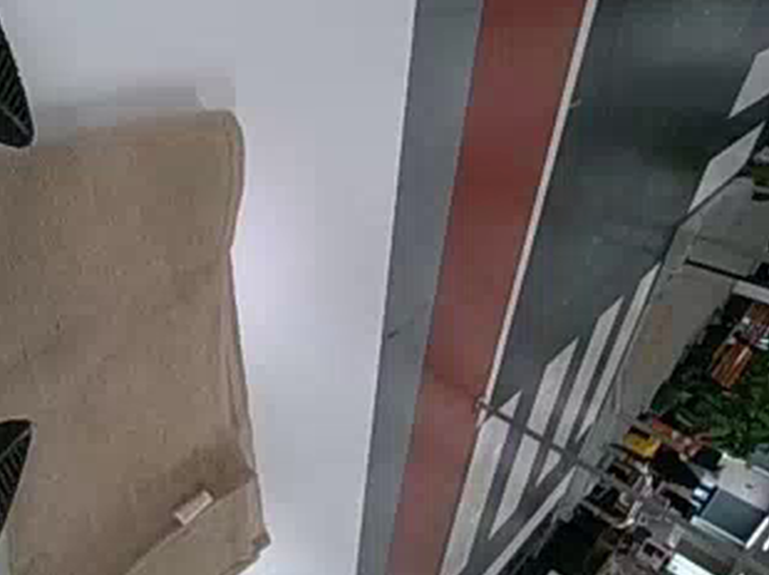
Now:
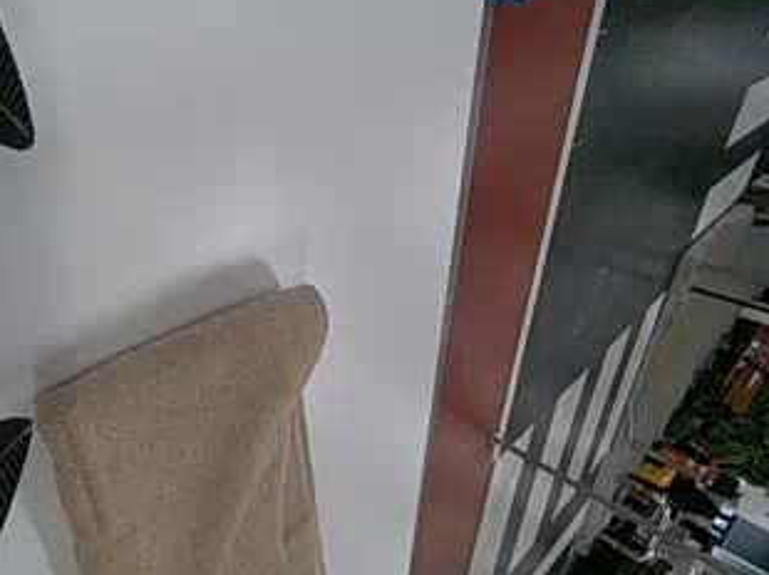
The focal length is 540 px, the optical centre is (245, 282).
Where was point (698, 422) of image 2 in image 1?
[685, 395]
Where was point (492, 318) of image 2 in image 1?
[481, 281]
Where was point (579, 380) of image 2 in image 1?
[568, 349]
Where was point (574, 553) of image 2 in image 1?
[556, 519]
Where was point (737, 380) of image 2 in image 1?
[726, 355]
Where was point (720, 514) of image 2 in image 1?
[701, 485]
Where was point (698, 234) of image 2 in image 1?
[695, 206]
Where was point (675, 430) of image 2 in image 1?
[662, 402]
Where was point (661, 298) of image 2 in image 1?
[654, 270]
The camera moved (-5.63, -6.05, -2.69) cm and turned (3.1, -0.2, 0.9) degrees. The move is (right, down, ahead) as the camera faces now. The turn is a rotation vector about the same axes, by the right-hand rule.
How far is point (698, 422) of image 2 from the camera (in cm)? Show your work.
Match in image 1: (685, 395)
Lens distortion: small
Corrected for the turn = (685, 395) rotated by (-3.1, 0.2, -0.9) degrees = (696, 419)
Parallax in y = 419 - 422 = -3 px, too small to triangulate
Depth ≈ 813.4 cm
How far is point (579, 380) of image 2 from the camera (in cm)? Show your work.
Match in image 1: (568, 349)
Lens distortion: small
Corrected for the turn = (568, 349) rotated by (-3.1, 0.2, -0.9) degrees = (574, 374)
Parallax in y = 374 - 380 = -6 px, too small to triangulate
Depth ≈ 424.3 cm
